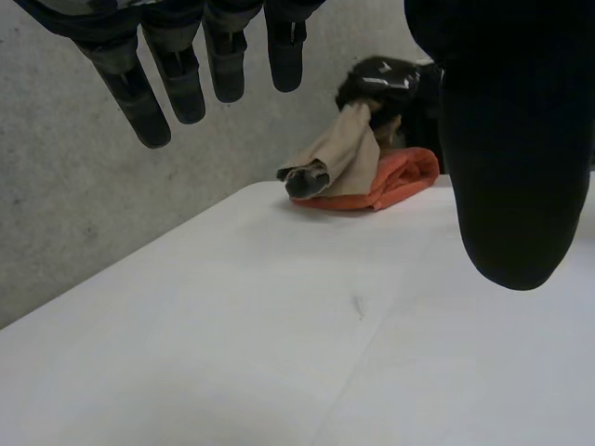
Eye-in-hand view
Compared with the beige cloth at (340,156), is point (383,279) closer to the camera? Return a boolean. -> True
Compared with the orange cloth at (395,182), is point (270,96) closer to the camera? Return a boolean. -> False
Compared with point (223,335), is point (378,19) closer to the camera? Return a boolean. -> False
Compared with point (320,428), is point (250,69) closer to the camera? Return a boolean. -> False
